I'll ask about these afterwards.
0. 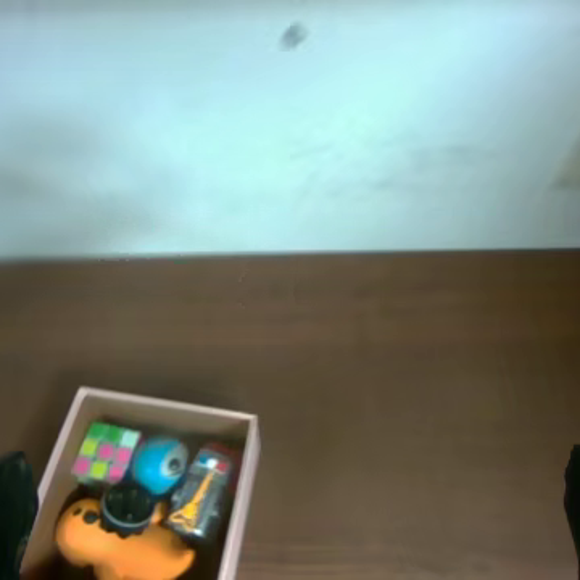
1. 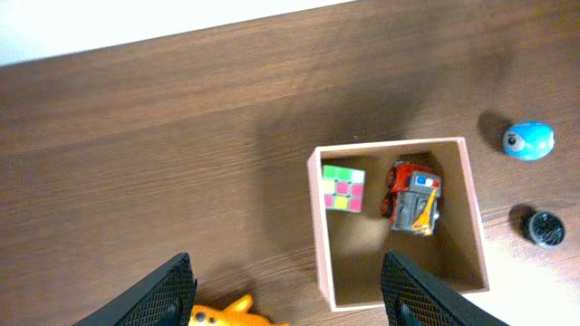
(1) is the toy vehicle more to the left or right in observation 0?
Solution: left
